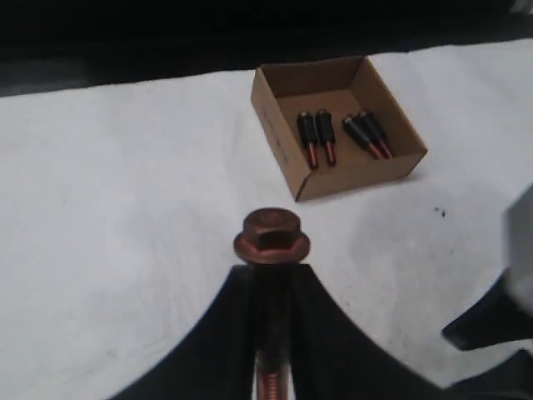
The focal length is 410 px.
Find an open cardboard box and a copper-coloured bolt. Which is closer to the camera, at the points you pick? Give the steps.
Open cardboard box: at (279, 134), depth ≈ 42.6 cm
Copper-coloured bolt: at (272, 237), depth ≈ 10.1 cm
Comparison: 10.1 < 42.6
Closer to the camera: copper-coloured bolt
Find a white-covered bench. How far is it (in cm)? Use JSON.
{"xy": [126, 209], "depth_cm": 38.3}
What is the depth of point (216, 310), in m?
0.091
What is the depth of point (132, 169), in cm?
40.7
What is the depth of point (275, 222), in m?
0.103
